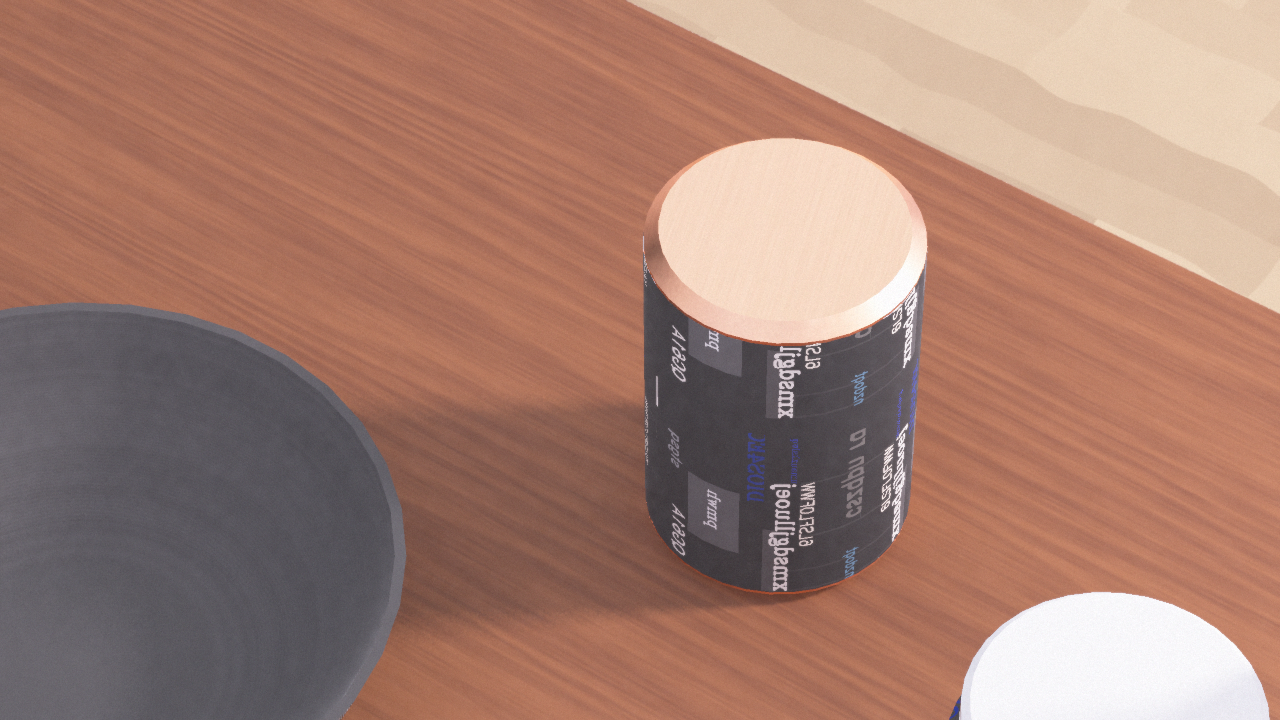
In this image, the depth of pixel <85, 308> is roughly 1070 mm.
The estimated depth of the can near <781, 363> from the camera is 988 mm.
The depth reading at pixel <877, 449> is 1028 mm.
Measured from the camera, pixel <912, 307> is 1002 mm away.
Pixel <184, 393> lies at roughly 1073 mm from the camera.
